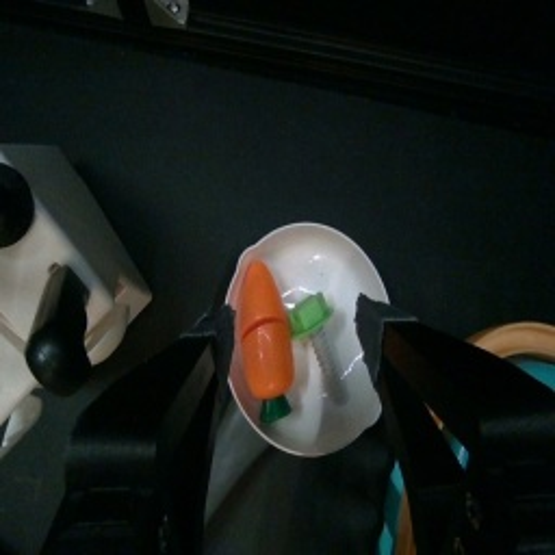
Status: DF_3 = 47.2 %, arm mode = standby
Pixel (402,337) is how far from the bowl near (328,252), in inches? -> About 5.2 inches.
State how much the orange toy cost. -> I can't tell its price from the photo.
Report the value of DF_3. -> 47.2 %
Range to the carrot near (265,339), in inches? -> About 8.5 inches.
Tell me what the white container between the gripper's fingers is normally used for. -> It is normally used to hold food or small items.
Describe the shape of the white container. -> Oval, with a rounded hollow
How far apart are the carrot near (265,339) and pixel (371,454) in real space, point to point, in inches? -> About 3.7 inches.
